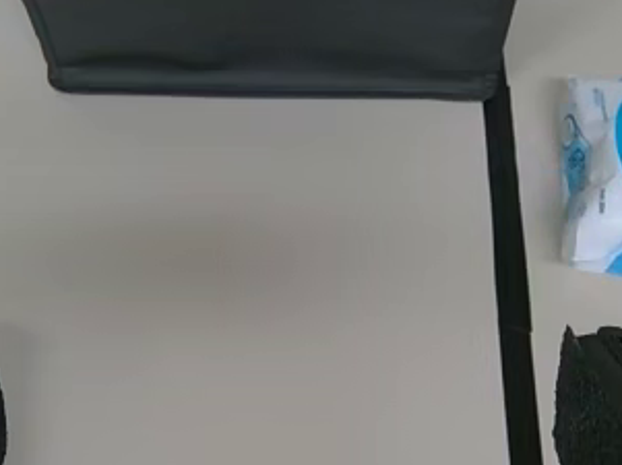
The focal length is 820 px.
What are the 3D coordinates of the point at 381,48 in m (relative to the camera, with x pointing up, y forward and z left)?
(0.116, 0.526, -0.045)

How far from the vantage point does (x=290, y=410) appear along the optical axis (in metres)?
0.445

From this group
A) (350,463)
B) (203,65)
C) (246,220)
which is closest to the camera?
(350,463)

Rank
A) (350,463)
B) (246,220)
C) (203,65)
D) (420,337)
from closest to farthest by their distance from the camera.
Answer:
(350,463) → (420,337) → (246,220) → (203,65)

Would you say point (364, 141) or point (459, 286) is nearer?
point (459, 286)

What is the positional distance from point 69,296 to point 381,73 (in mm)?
245

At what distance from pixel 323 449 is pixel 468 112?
0.809 feet

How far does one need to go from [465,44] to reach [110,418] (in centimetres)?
31.2

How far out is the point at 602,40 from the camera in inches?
22.68

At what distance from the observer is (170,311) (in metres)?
0.476

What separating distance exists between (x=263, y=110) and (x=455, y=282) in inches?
6.84

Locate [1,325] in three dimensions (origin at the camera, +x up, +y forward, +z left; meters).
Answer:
(-0.054, 0.474, 0.180)

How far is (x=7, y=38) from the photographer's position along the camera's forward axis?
0.583 meters

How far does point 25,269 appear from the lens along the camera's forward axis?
49.2 centimetres

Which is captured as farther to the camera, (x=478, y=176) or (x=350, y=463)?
(x=478, y=176)

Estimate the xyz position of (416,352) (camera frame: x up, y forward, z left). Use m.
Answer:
(-0.069, 0.461, -0.060)

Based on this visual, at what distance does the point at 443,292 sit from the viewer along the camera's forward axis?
0.480 meters

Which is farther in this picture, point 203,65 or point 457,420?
point 203,65

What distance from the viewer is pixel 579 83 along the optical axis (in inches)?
19.84

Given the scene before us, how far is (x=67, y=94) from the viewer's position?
55.8cm

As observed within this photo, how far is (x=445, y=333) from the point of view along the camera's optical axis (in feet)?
1.531

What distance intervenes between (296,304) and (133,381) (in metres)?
0.103

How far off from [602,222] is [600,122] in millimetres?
69
